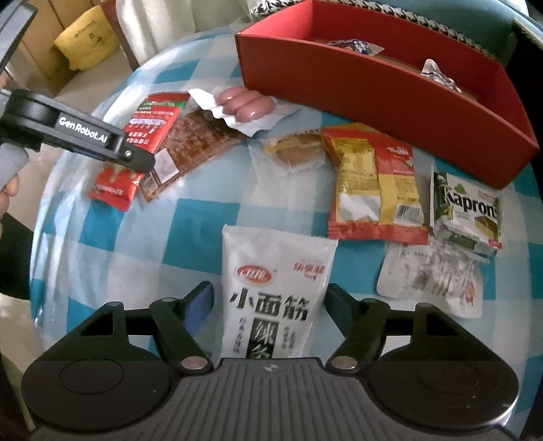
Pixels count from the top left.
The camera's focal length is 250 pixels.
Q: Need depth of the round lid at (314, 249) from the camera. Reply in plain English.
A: There isn't a round lid in this view.
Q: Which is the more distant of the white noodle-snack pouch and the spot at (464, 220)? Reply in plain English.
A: The spot at (464, 220), by depth.
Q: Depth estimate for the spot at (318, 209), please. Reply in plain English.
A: Depth: 7.3 inches.
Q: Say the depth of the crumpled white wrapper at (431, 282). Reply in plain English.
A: I'd estimate 5.8 inches.
